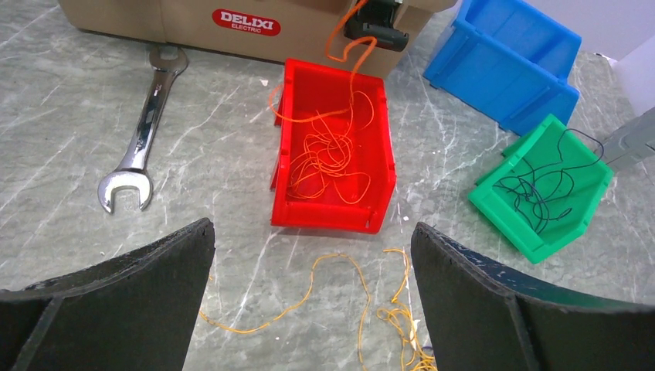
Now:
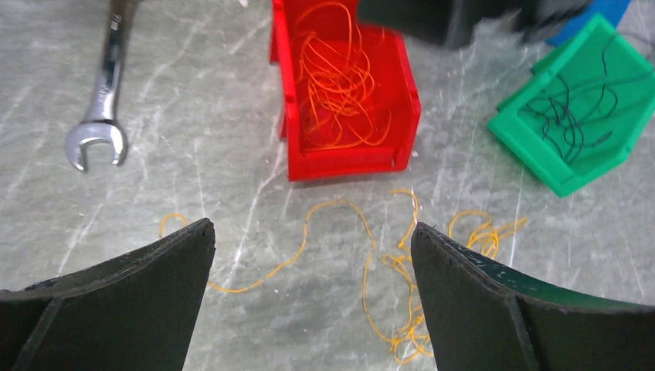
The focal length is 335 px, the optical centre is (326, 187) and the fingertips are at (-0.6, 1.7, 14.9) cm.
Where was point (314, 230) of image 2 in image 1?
[315, 282]
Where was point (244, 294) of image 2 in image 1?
[247, 338]
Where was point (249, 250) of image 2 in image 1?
[254, 296]
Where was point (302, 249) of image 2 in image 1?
[304, 299]
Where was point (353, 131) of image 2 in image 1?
[336, 189]
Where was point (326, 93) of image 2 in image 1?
[317, 156]
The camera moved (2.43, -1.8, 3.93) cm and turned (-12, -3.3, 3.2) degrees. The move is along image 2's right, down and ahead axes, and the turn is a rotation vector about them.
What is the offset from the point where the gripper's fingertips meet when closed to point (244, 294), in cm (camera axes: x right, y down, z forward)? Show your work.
Same point in image 1: (247, 338)
Lens distortion: small
Corrected for the turn = (247, 338) rotated by (12, 3.3, -3.2) degrees = (278, 262)
Disparity in x = 278 - 244 = 34 px
Pixels from centre = 278 - 326 = -48 px
Depth = (focal length × move right - pixels from centre × move ahead) / disparity = (335 × 2.43 - (-48) × 3.93) / 34 = (814.05 - (-188.64)) / 34 = 1002.69 / 34 = 29.5 cm
Right of the camera = (x - centre x) × depth / focal length = (244 - 326) × 29.5 / 335 = -7.2 cm
Down from the camera = (y - centre y) × depth / focal length = (294 - 187) × 29.5 / 335 = 9.4 cm
Offset = (right, down, depth) - fingertips = (-7.2, 9.4, 29.5) - (-0.6, 1.7, 14.9) = (-6.6, 7.7, 14.6) cm
Between the fingers? no
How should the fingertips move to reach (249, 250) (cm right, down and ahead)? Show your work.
Same point in image 1: (254, 296)
Lens distortion: small
Corrected for the turn = (254, 296) rotated by (12, 3.3, -3.2) degrees = (281, 225)
Disparity in x = 281 - 249 = 32 px
Pixels from centre = 281 - 326 = -45 px
Depth = (focal length × move right - pixels from centre × move ahead) / disparity = (335 × 2.43 - (-45) × 3.93) / 32 = (814.05 - (-176.85)) / 32 = 990.9 / 32 = 31.0 cm
Right of the camera = (x - centre x) × depth / focal length = (249 - 326) × 31.0 / 335 = -7.1 cm
Down from the camera = (y - centre y) × depth / focal length = (250 - 187) × 31.0 / 335 = 5.8 cm
Offset = (right, down, depth) - fingertips = (-7.1, 5.8, 31.0) - (-0.6, 1.7, 14.9) = (-6.5, 4.1, 16.1) cm
Between the fingers? no
